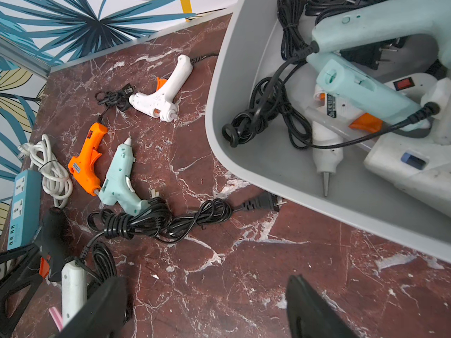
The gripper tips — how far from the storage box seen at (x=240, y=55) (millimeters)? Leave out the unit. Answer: 263
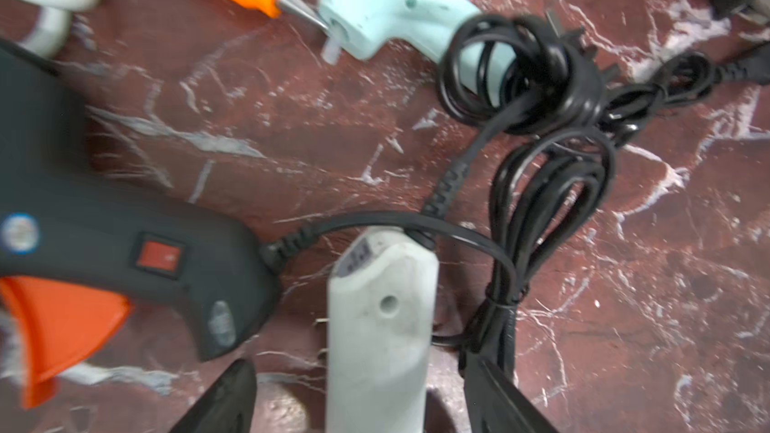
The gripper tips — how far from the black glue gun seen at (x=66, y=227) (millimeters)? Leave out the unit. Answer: 101
